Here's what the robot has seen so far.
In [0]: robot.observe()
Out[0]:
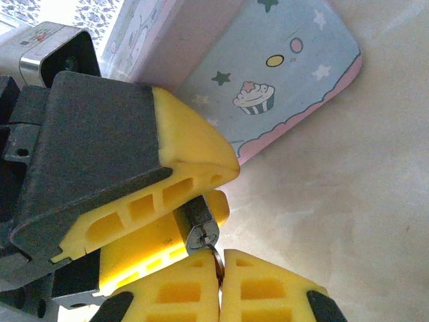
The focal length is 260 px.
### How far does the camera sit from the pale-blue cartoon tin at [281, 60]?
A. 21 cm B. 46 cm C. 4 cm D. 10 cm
D

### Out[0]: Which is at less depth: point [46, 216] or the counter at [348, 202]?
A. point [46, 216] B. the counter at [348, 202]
A

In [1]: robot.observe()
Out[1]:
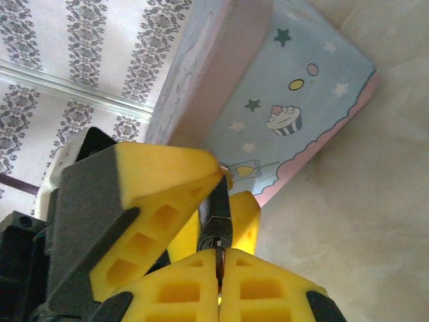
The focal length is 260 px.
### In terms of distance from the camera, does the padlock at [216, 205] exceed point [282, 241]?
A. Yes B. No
B

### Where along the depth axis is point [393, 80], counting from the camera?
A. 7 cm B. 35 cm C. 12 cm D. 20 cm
C

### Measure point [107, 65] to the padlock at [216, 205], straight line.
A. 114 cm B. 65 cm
B

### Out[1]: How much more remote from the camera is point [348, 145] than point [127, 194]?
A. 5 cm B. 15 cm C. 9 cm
A

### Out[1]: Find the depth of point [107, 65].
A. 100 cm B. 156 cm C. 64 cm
C

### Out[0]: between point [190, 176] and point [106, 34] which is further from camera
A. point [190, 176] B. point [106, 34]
B

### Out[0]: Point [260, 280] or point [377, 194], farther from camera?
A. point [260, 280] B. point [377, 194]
B

